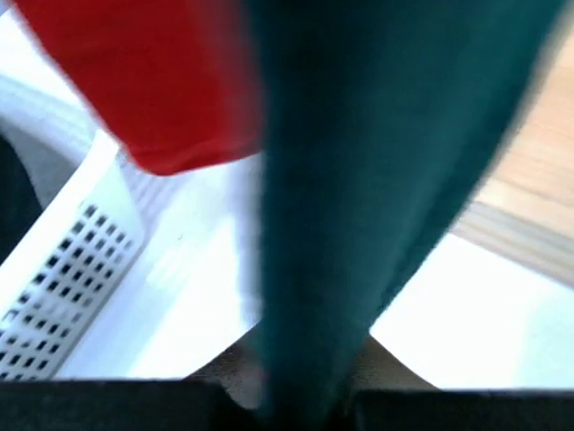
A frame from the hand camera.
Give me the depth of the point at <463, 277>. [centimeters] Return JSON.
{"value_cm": 27.5}
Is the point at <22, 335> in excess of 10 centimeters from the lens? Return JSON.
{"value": true}
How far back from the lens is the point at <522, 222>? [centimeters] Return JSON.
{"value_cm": 23.2}
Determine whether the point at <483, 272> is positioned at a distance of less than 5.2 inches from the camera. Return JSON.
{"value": false}
